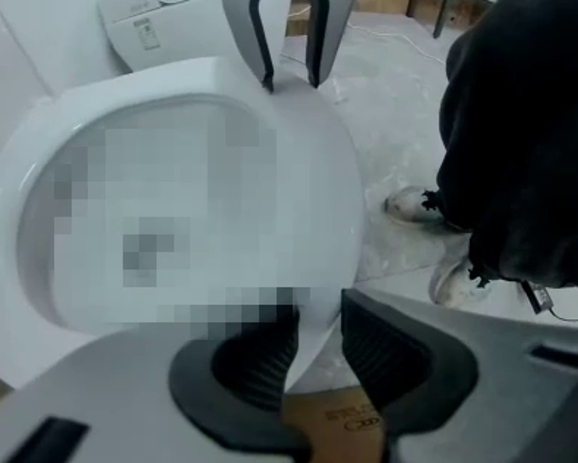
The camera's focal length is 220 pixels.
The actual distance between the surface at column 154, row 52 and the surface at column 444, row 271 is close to 109 cm.
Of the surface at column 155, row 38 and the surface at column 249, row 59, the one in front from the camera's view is the surface at column 249, row 59.
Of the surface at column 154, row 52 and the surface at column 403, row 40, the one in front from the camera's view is the surface at column 154, row 52.
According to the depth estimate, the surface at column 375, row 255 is 56 cm from the camera.
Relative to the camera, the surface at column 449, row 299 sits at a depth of 47 cm.
